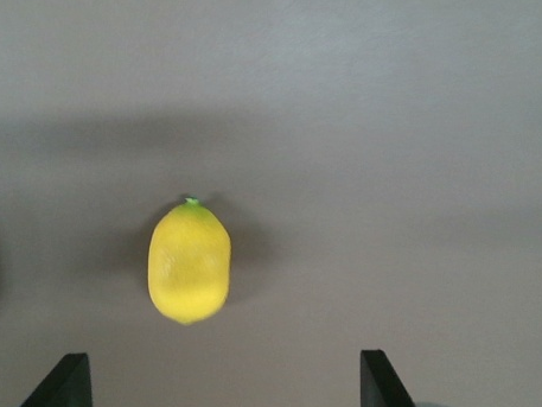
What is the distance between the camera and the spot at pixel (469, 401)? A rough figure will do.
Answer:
About 17 inches
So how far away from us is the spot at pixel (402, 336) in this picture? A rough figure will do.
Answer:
About 16 inches
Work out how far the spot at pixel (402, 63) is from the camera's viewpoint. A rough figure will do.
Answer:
About 14 inches
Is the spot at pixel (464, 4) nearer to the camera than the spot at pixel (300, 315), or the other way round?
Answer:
The spot at pixel (464, 4)
